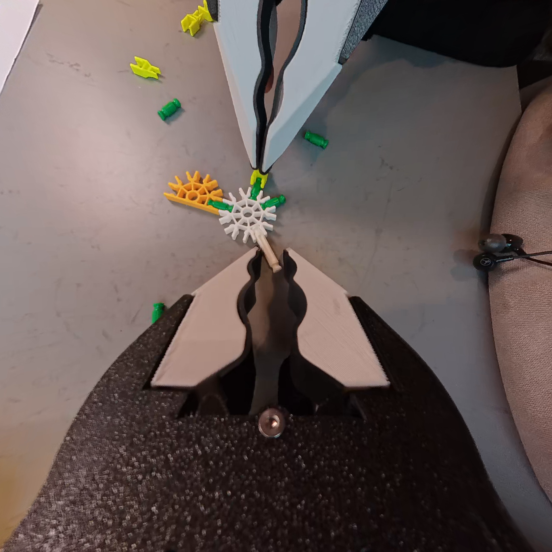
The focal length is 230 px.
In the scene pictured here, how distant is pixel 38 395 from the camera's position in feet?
0.427

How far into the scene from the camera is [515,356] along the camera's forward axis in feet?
0.446

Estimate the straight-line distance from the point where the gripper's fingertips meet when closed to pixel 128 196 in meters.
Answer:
0.108

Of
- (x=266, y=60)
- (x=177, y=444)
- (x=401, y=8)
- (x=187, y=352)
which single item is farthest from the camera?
(x=401, y=8)

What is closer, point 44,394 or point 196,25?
point 44,394

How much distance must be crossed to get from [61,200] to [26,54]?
12.6cm

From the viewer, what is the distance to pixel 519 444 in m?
0.139

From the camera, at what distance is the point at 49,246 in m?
0.147

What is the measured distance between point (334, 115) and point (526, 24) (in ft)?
0.561

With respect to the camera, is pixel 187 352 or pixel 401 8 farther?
pixel 401 8

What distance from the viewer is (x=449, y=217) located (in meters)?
0.167

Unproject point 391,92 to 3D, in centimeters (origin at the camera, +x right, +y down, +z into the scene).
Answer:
(9.3, -14.8, 18.6)

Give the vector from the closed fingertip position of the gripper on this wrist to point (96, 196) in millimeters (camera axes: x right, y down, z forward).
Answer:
(-121, -39, 3)

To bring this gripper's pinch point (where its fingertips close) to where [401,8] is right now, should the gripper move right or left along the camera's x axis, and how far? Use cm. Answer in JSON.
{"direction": "right", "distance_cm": 9.9}

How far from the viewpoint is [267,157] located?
0.140 meters

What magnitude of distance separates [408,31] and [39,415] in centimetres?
37.1

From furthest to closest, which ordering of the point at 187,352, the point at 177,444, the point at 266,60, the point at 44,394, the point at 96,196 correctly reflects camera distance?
1. the point at 96,196
2. the point at 44,394
3. the point at 266,60
4. the point at 187,352
5. the point at 177,444

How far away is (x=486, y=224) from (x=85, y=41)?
1.091 feet

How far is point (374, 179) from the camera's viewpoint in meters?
0.170

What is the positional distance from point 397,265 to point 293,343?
0.378 ft

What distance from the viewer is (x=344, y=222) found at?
16.2 cm

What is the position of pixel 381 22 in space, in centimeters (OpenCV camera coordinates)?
(8.6, -20.7, 19.0)

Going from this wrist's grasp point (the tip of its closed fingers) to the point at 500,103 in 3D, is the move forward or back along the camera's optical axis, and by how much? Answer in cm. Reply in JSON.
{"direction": "forward", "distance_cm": 3.7}

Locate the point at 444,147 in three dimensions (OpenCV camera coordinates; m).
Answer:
(0.130, -0.099, 0.179)

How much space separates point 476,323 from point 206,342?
0.567ft

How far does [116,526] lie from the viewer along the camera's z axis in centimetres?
3.8

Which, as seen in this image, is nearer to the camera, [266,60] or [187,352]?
[187,352]
